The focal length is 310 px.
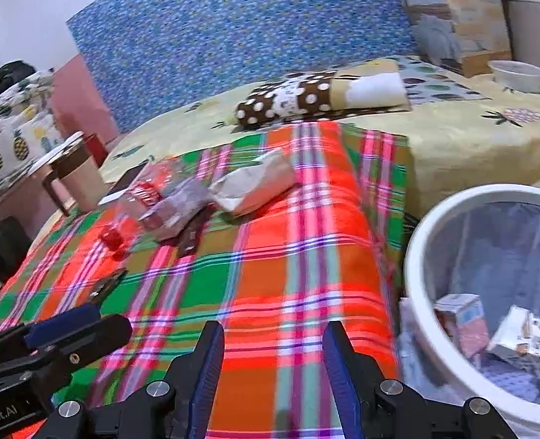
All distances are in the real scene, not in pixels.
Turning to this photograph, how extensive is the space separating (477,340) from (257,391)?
0.662ft

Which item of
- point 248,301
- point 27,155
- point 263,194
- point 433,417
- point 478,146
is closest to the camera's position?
point 433,417

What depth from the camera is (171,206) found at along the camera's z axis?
31.5 cm

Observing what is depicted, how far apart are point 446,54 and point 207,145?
1.012 m

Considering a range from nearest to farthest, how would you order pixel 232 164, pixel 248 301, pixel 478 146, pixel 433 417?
1. pixel 433 417
2. pixel 248 301
3. pixel 232 164
4. pixel 478 146

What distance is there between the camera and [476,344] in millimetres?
211

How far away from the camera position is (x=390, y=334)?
186mm

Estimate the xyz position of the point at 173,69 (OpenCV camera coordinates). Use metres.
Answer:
(-0.479, -0.775, 1.367)

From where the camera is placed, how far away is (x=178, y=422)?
0.063 meters

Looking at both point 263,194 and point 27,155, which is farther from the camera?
point 27,155

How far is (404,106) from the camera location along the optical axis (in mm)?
703

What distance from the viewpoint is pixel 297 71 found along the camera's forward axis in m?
1.358

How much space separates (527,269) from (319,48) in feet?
4.431

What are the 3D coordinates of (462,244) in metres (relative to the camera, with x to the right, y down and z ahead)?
(0.198, 0.020, 0.270)

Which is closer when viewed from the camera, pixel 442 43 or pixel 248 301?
pixel 248 301

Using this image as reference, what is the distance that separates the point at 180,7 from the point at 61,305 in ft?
4.744

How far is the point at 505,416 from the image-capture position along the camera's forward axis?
0.333ft

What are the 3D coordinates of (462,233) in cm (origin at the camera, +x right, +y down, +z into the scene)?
(19.4, 0.8, 26.4)

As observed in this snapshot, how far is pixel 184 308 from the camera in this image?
245 millimetres

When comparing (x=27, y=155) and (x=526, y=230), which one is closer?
(x=526, y=230)

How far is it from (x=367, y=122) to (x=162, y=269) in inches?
22.95

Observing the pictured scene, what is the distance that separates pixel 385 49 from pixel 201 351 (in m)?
1.561
